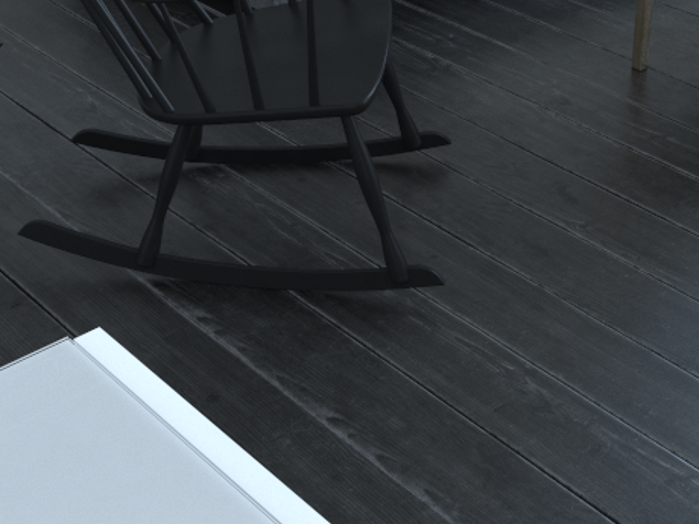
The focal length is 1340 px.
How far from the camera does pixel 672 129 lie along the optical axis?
2.92 m

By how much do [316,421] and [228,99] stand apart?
57 cm

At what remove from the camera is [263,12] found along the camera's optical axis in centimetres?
263

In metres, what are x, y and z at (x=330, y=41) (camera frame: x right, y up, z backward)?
(-0.04, 0.40, -2.44)

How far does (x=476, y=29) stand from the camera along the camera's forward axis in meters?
3.39

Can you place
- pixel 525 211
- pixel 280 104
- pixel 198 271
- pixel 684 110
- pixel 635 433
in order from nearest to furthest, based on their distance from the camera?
1. pixel 635 433
2. pixel 280 104
3. pixel 198 271
4. pixel 525 211
5. pixel 684 110

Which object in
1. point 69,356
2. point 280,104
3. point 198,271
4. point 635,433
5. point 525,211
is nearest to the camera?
point 635,433

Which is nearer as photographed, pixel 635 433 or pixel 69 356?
pixel 635 433

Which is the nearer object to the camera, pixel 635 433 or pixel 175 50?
pixel 635 433

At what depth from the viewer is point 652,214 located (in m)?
2.64

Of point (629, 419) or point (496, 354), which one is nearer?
point (629, 419)

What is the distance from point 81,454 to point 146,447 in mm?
473

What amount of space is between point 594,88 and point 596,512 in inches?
53.7

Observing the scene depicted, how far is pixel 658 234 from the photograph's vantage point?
258 centimetres

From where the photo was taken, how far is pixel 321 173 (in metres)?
2.80

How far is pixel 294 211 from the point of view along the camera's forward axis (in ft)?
8.81

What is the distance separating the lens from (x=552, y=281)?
2.46 metres

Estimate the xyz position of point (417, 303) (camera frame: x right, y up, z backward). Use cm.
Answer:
(12, -7, -242)

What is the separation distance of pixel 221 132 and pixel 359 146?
2.41ft

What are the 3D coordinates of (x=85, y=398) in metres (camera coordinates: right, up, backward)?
(-1.94, -0.98, -10.41)

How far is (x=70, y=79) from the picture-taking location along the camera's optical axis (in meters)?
3.20

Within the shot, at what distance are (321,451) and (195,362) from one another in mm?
310

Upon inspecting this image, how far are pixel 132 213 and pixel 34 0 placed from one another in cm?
116
